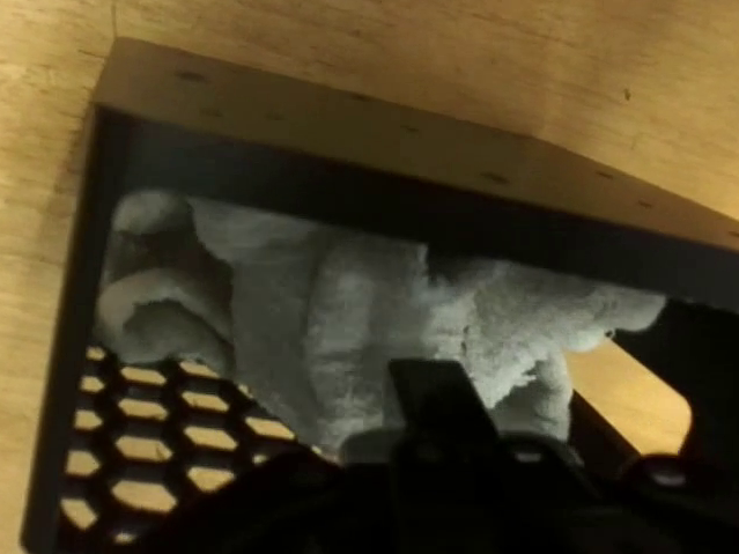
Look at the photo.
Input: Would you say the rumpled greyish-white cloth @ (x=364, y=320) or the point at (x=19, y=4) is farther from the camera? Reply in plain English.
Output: The point at (x=19, y=4) lies farther out.
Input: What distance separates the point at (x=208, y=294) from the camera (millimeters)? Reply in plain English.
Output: Approximately 185 millimetres.
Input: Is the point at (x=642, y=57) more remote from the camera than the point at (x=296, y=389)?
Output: Yes
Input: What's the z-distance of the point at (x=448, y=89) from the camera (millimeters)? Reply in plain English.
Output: That's 265 millimetres.
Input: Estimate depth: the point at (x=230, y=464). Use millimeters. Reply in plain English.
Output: It's 189 millimetres away.
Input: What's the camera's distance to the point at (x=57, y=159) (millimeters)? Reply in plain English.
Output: I'd say 242 millimetres.
